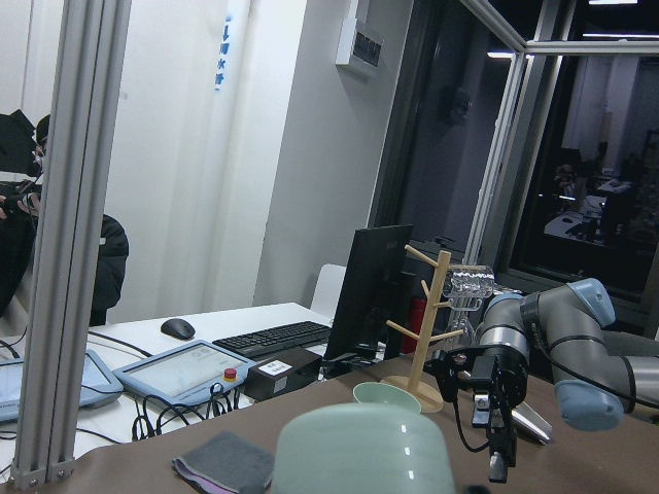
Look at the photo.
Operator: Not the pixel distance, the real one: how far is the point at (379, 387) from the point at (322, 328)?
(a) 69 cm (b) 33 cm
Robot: a
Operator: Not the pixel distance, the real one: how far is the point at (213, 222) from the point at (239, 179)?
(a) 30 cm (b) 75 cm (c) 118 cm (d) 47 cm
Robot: a
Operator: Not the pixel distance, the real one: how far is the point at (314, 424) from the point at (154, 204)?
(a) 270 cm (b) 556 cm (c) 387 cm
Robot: a
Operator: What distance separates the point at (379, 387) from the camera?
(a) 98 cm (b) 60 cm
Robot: a
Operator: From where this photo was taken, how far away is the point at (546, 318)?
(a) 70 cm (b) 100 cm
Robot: a
